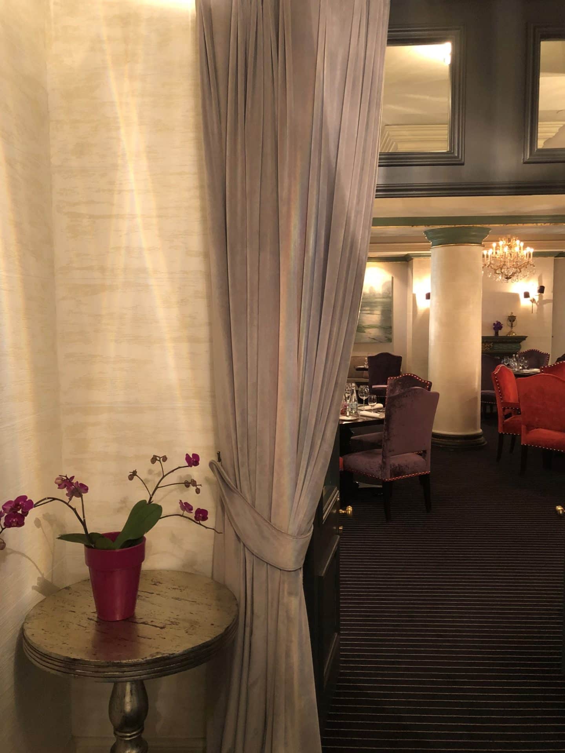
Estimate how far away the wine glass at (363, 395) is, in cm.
584.7
